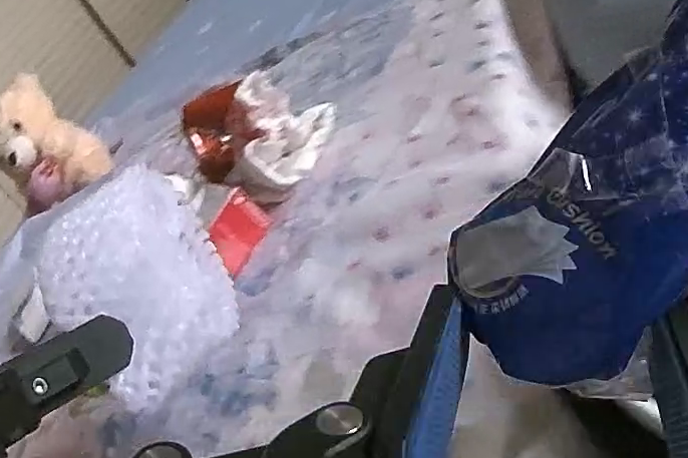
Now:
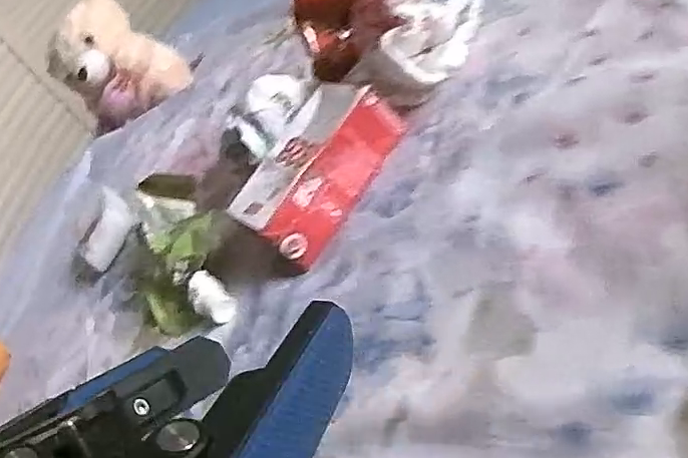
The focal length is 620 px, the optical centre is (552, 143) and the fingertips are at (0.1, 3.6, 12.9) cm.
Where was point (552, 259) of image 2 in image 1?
[361, 330]
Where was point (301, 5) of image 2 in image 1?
[187, 114]
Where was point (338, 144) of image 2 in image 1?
[215, 237]
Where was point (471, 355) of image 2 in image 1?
[301, 404]
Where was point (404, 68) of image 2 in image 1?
[265, 173]
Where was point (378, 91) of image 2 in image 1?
[246, 192]
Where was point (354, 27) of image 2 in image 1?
[230, 134]
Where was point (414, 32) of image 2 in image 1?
[272, 142]
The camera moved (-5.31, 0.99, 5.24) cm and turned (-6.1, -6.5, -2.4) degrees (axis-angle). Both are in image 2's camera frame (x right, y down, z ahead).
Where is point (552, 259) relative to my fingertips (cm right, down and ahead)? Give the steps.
Match in image 1: (361, 330)
Lens distortion: too large to triangulate
Depth by eye ≈ 19.9 cm
Right of the camera = (x - centre x) * depth / focal length = (552 - 552) * 19.9 / 620 = 0.0 cm
Down from the camera = (y - centre y) * depth / focal length = (259 - 143) * 19.9 / 620 = 3.7 cm
Offset = (right, down, depth) - fingertips = (0.0, 3.7, 19.9) - (0.1, 3.6, 12.9) = (-0.1, 0.1, 7.0) cm
Would closing now pinch that exact spot? no
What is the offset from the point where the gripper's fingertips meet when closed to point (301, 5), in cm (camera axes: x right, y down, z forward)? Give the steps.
Match in image 1: (187, 114)
Lens distortion: too large to triangulate
Depth by eye ≈ 31.3 cm
Right of the camera ≈ -13.8 cm
Down from the camera ≈ -7.6 cm
Offset = (right, down, depth) - fingertips = (-13.8, -7.6, 31.3) - (0.1, 3.6, 12.9) = (-13.9, -11.2, 18.4) cm
Would closing now pinch that exact spot? no
